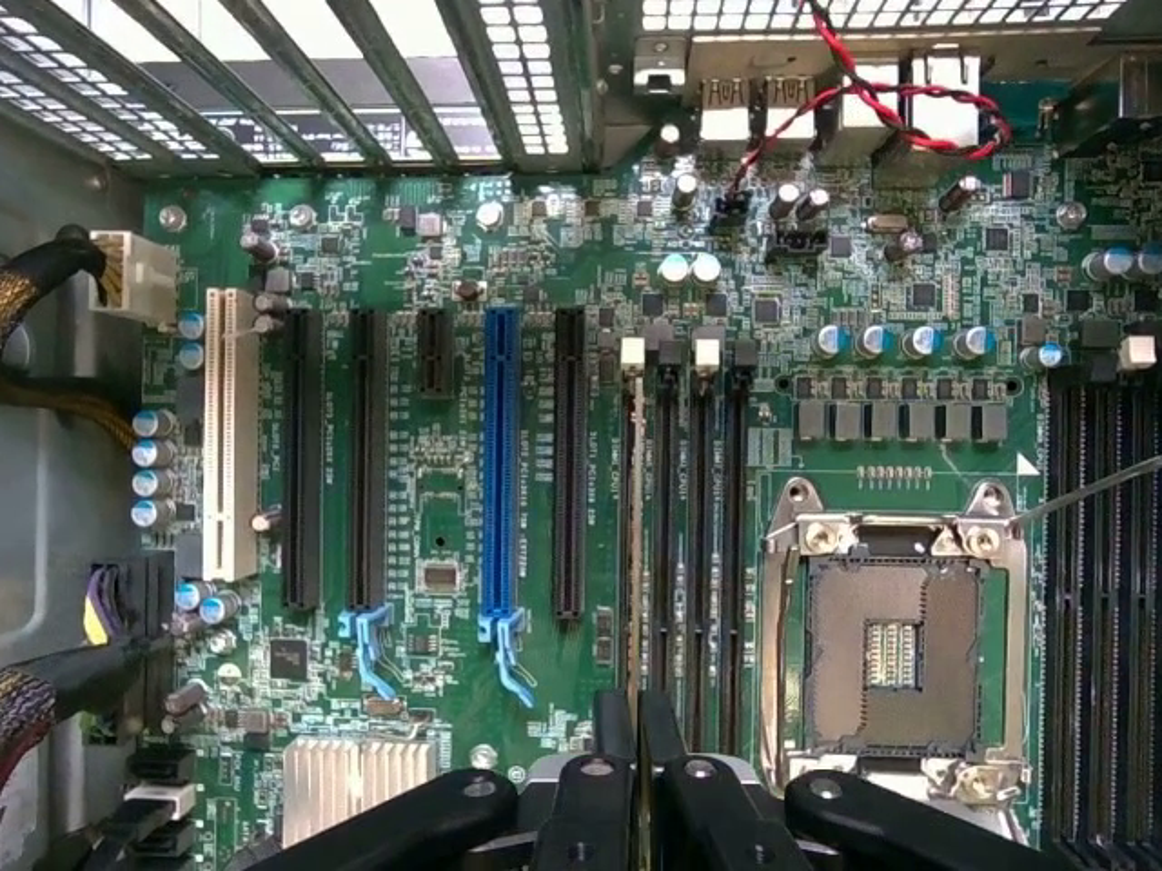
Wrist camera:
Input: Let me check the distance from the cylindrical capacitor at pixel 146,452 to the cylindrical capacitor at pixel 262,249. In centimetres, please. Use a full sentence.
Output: From the cylindrical capacitor at pixel 146,452 to the cylindrical capacitor at pixel 262,249 it is 7.1 cm.
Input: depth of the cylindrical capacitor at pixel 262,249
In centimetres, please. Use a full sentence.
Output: Along the camera's viewing axis, the cylindrical capacitor at pixel 262,249 is 21.5 cm out.
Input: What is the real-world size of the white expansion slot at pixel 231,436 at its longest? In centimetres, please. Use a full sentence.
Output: From one end to the other, the white expansion slot at pixel 231,436 is roughly 8.5 cm.
